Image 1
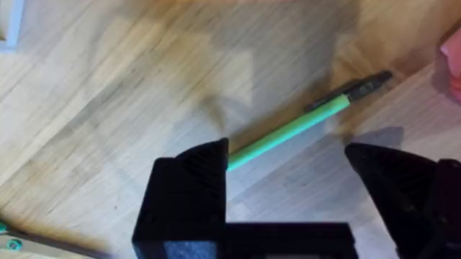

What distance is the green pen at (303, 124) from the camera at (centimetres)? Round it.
The depth is 20cm.
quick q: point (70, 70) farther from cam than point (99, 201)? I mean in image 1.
no
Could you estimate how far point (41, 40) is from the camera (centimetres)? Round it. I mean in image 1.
It's 20cm away.
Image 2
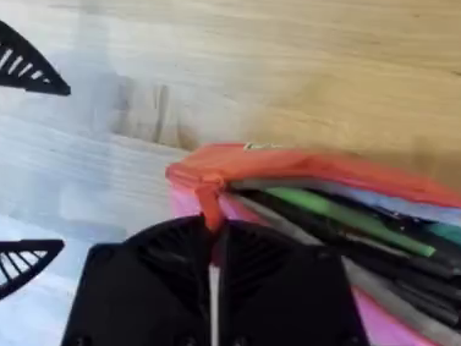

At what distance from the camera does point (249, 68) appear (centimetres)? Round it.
Close to 33cm.
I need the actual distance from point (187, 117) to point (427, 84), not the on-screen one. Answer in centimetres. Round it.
About 17cm.
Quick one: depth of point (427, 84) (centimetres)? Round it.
Approximately 31cm.
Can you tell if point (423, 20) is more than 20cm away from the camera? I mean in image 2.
yes
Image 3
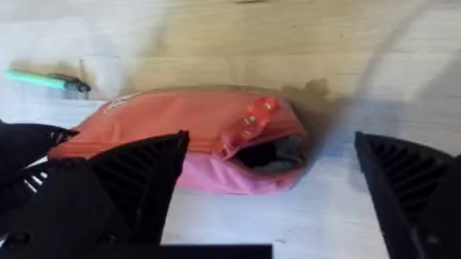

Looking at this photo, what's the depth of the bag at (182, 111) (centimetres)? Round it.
I'd say 30cm.
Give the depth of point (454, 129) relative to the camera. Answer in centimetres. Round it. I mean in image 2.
It's about 30cm away.
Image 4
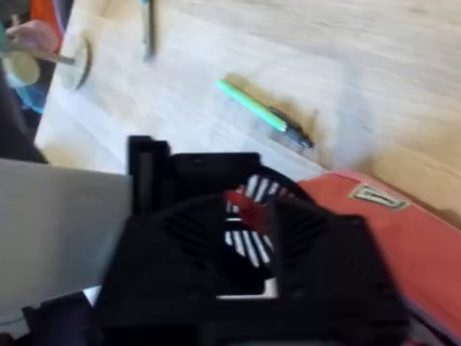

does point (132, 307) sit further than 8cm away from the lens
yes
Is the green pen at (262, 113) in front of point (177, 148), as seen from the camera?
yes
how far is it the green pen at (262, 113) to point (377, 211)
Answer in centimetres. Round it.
Somewhere around 16cm.
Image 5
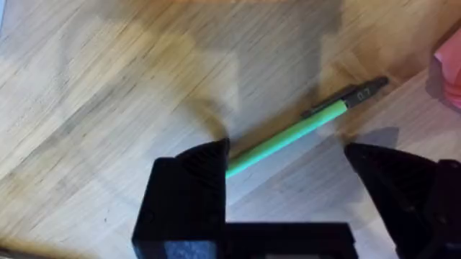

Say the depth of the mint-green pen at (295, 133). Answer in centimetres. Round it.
Close to 19cm.
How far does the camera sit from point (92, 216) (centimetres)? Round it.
I'd estimate 22cm.
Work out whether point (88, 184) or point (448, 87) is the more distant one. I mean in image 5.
Point (88, 184) is more distant.
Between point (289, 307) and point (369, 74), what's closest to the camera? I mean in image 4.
Closer: point (289, 307)
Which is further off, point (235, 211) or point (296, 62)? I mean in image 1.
Point (235, 211), I'd say.
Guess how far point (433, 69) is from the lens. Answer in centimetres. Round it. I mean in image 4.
26cm from the camera.
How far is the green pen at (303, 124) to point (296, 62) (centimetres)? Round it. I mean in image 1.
Roughly 5cm in a straight line.
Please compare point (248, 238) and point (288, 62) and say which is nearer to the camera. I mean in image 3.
Point (288, 62) is closest.
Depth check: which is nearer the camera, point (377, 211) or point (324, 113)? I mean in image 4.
It looks like point (377, 211) is nearer.
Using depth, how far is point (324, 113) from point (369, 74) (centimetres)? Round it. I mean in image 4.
Roughly 5cm.
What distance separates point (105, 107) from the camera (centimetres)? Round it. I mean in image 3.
It's about 35cm away.
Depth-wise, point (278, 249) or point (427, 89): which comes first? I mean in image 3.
That's point (427, 89).
